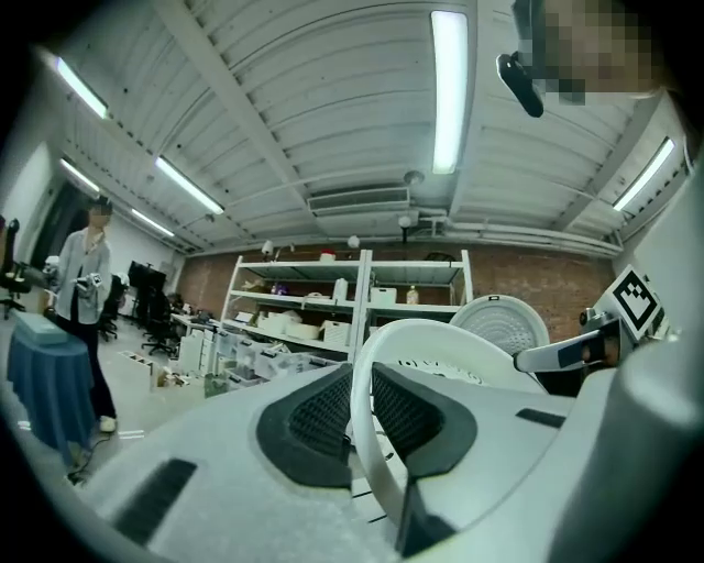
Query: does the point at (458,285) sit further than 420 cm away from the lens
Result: nope
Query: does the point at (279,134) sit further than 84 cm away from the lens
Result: yep
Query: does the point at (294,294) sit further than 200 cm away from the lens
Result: yep
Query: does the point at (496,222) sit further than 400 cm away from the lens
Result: nope
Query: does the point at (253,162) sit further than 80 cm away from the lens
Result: yep
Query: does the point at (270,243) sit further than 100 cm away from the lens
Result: yep
